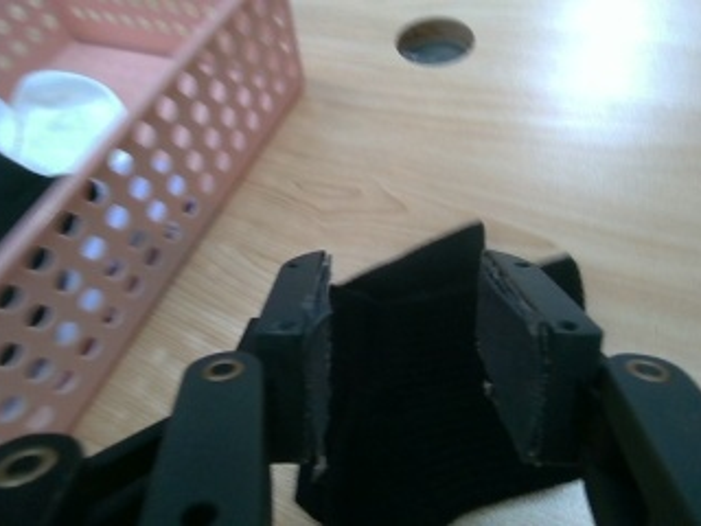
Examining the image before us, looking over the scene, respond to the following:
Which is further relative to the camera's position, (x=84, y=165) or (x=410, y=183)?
(x=410, y=183)

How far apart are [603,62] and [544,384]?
0.877ft

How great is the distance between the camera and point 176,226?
8.72 inches

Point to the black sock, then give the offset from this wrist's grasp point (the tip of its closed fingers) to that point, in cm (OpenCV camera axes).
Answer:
[415,384], offset (1.4, 4.2, 7.8)

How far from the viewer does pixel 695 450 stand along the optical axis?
0.052 metres

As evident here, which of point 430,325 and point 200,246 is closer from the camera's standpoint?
point 430,325

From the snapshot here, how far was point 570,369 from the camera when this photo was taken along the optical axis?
0.234 ft

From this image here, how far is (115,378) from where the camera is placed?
0.211 meters

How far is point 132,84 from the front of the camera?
1.037ft

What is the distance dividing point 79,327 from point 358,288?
11.3cm

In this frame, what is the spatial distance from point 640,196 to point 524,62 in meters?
0.110

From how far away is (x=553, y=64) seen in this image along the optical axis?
0.905 feet

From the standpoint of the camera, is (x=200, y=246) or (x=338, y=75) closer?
(x=200, y=246)

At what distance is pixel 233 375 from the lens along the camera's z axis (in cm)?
6.8

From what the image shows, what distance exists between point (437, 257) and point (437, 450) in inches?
3.25

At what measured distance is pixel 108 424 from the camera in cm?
20.0

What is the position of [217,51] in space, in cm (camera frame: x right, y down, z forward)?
(-5.7, -9.1, 20.6)

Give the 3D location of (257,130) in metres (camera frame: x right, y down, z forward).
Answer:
(-0.050, -0.071, 0.257)
